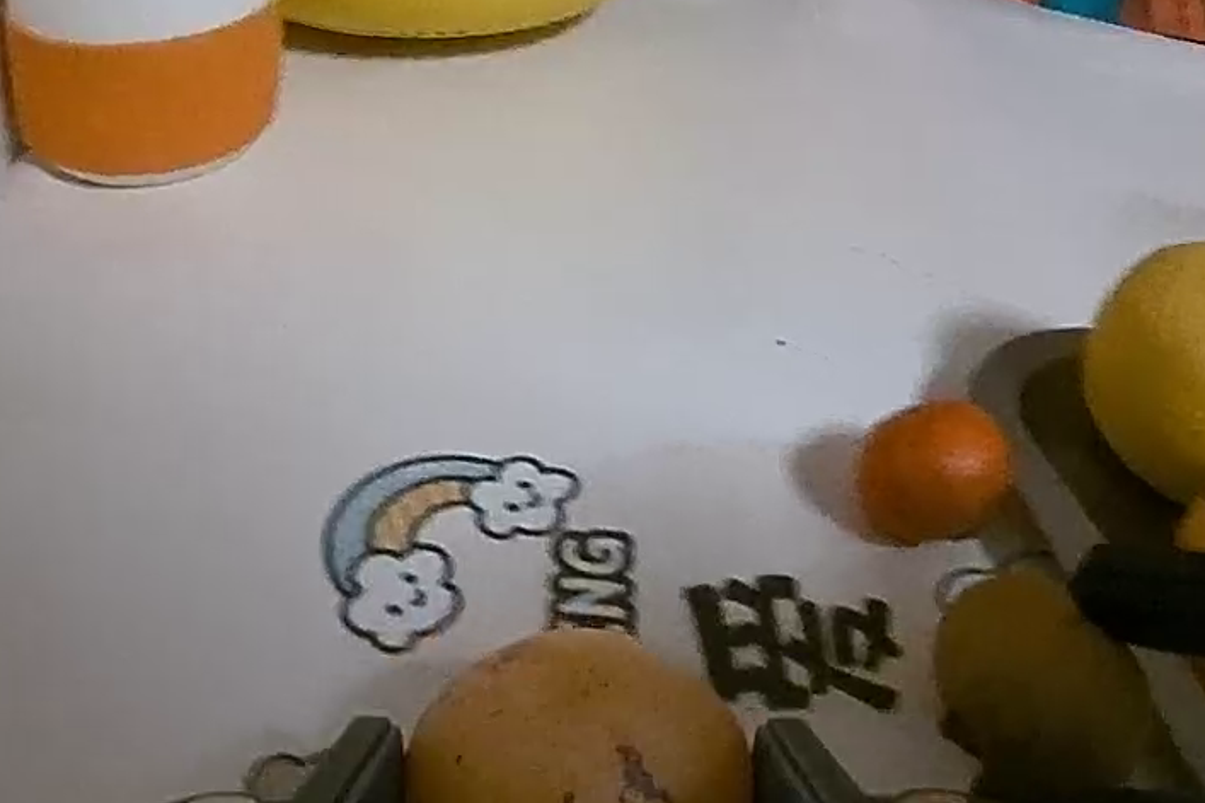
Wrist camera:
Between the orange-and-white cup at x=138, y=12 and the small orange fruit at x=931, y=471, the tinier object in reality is the small orange fruit.
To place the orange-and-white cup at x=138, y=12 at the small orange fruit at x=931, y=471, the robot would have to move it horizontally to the right in the image.
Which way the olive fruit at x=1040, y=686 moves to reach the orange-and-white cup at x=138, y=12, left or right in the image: left.
